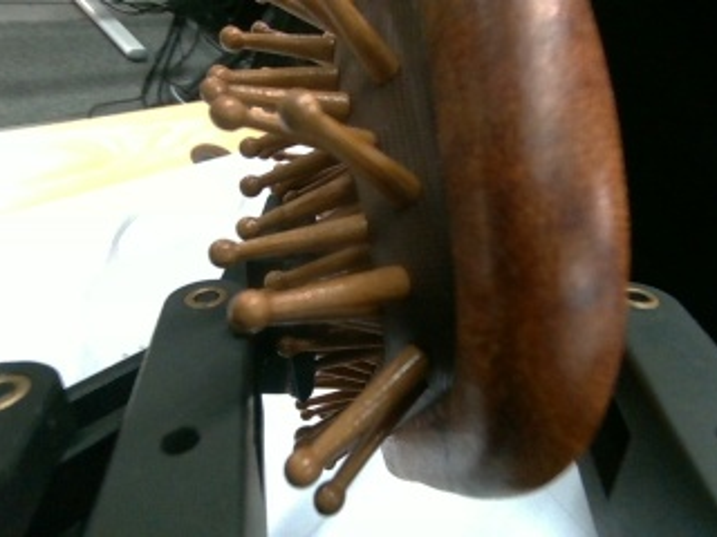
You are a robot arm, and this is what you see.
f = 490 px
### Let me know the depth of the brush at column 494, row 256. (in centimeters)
5.6 centimeters.

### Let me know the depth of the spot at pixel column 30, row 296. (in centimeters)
31.3 centimeters.

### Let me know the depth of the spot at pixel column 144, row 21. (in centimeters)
164.6 centimeters.

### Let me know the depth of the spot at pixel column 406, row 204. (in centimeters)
7.3 centimeters.

